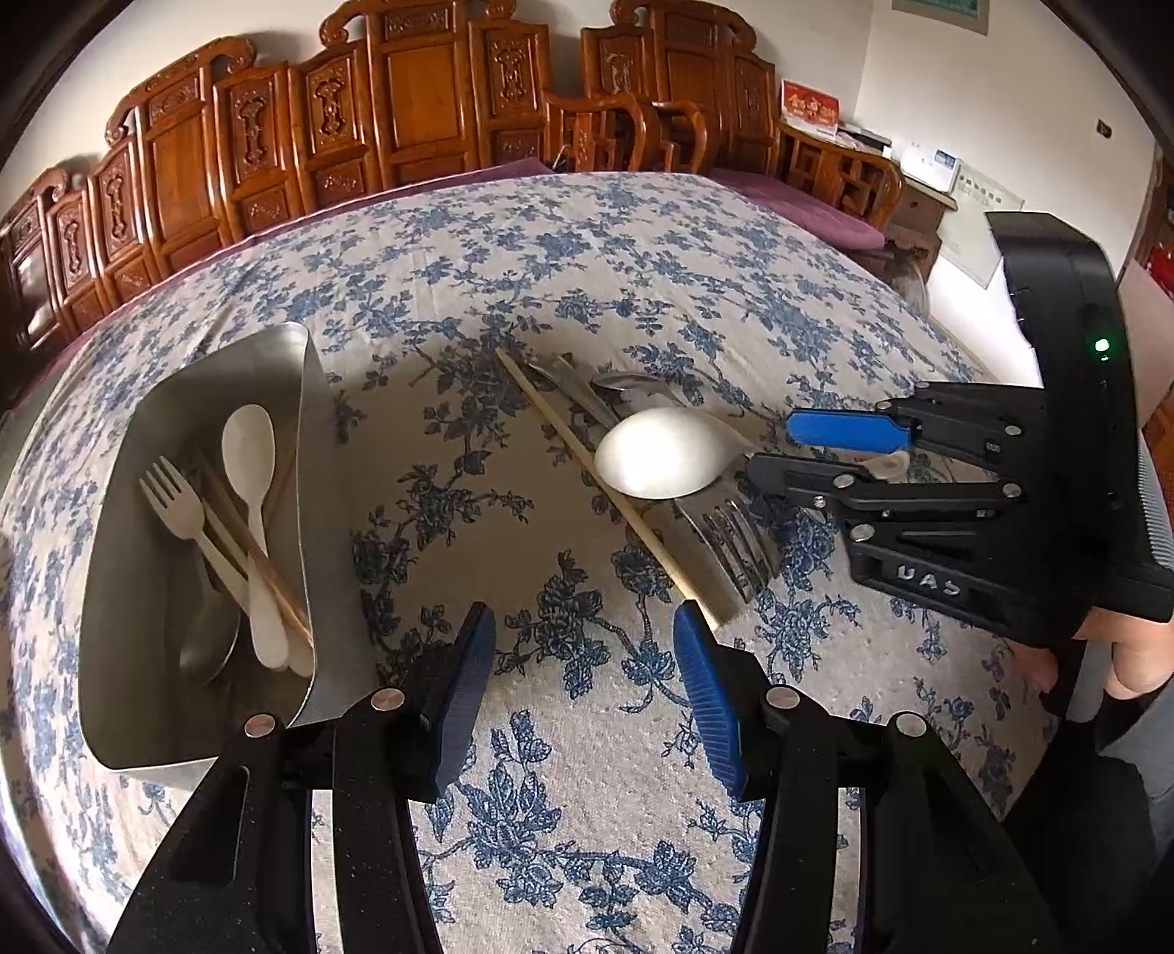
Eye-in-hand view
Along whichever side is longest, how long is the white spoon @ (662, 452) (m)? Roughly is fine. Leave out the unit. 0.06
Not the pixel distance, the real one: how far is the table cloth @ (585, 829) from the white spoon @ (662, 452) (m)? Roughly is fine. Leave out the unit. 0.14
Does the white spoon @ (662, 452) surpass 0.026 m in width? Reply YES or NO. YES.
